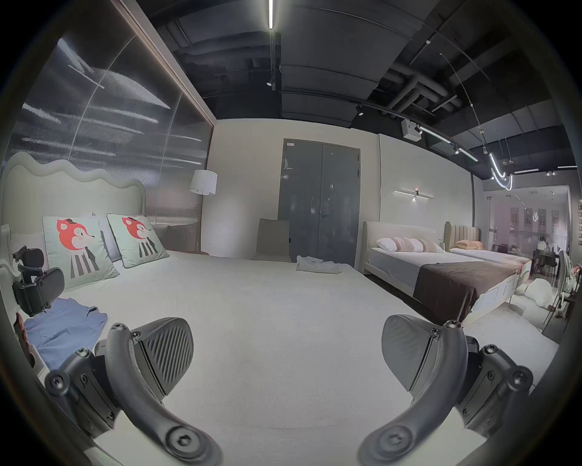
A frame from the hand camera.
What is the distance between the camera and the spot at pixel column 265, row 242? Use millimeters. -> The spot at pixel column 265, row 242 has a depth from the camera of 2010mm.
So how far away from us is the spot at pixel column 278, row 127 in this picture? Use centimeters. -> From the viewpoint of this photo, the spot at pixel column 278, row 127 is 279.6cm away.
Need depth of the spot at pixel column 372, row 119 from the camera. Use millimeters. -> The range from the camera to the spot at pixel column 372, row 119 is 2876mm.
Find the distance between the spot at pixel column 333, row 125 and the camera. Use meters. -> The camera is separated from the spot at pixel column 333, row 125 by 2.847m.
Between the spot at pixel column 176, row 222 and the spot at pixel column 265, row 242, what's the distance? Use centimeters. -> In the real scene, the spot at pixel column 176, row 222 and the spot at pixel column 265, row 242 are separated by 132.9cm, point to point.
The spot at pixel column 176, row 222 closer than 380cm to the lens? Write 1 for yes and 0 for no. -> 1
